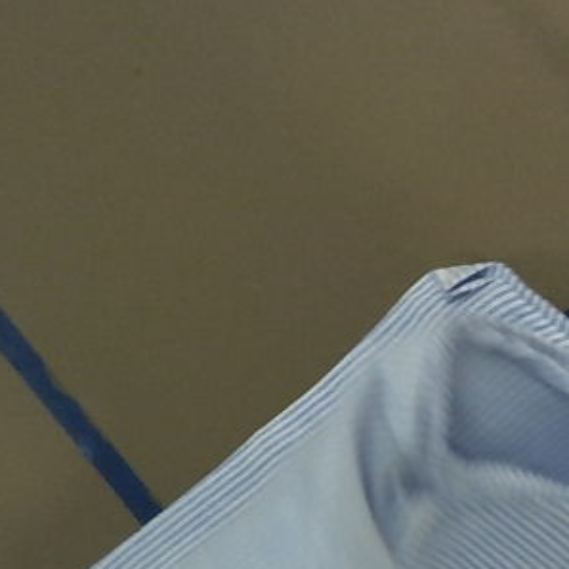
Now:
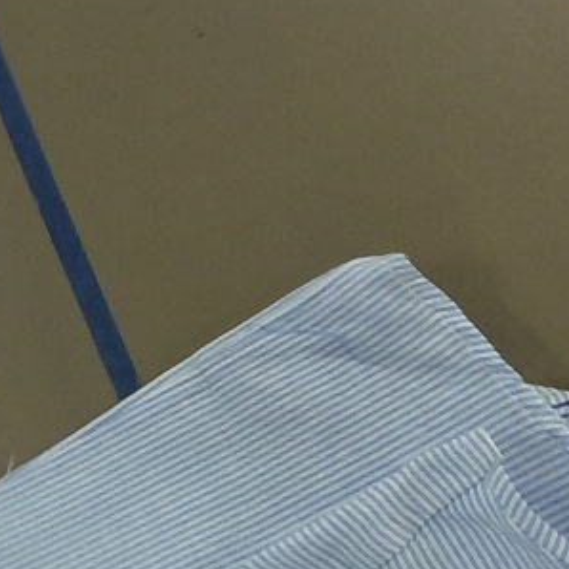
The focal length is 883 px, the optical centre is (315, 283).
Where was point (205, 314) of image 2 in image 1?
[101, 277]
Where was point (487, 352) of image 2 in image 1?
moved
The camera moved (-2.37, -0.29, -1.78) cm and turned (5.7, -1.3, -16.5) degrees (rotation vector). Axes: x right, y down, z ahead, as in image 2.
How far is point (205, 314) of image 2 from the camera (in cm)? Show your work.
Match in image 1: (101, 277)
Lens distortion: small
With the camera's turn undone = (101, 277) rotated by (-5.7, 1.3, 16.5) degrees = (120, 306)
Shift in x = 120 − 205 = -85 px
Pixels from centre = 120 − 315 = -195 px
Depth = (focal length × move right − pixels from centre × move ahead) / shift = (883 × (-2.37) − (-195) × (-1.78)) / (-85) = (-2092.71 − 347.1) / (-85) = -2439.81 / (-85) = 28.7 cm
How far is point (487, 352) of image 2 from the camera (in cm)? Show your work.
Match in image 1: it moved, so can't triangulate
Depth by eye ≈ 25.4 cm
